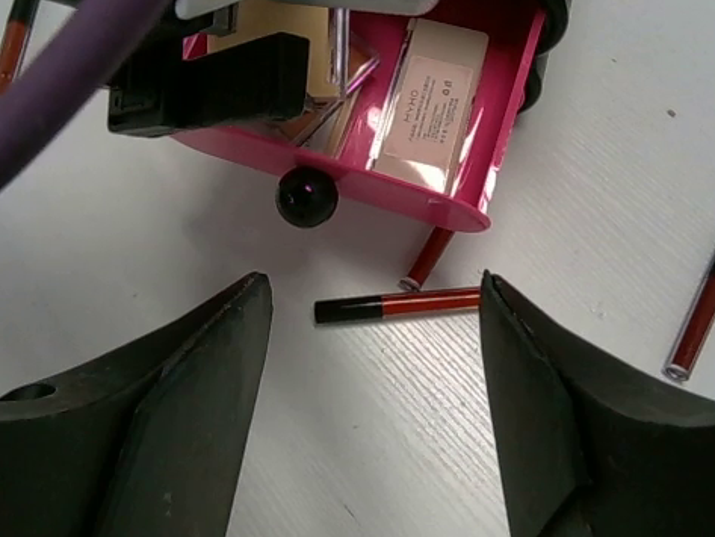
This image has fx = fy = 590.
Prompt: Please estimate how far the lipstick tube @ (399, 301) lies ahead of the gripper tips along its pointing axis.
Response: 0.097 m.

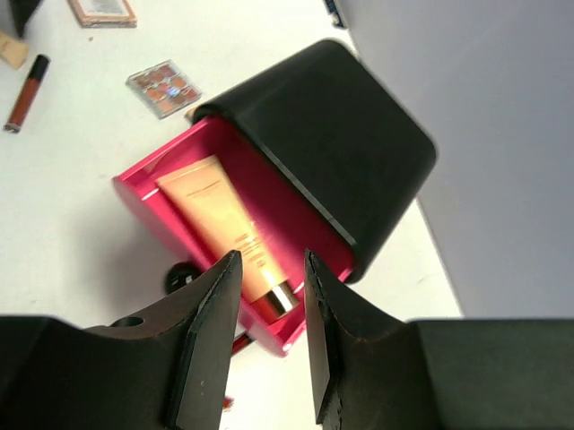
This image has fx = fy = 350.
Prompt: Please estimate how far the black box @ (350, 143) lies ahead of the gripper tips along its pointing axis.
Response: 0.174 m.

